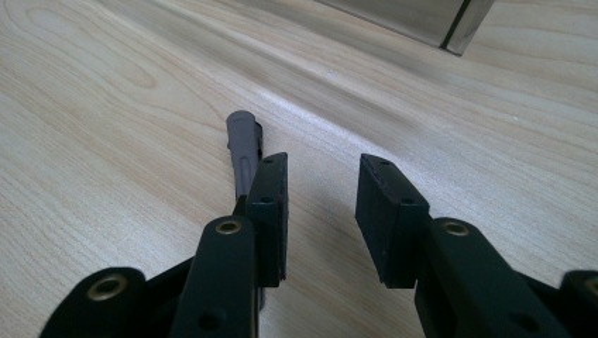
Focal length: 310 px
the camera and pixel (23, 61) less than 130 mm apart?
No
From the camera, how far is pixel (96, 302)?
About 5.3 cm
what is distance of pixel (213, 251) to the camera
About 6.2 cm
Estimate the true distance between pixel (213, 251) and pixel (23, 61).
About 18.3 cm
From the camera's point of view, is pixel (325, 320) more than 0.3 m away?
No
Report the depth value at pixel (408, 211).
About 7.2 cm
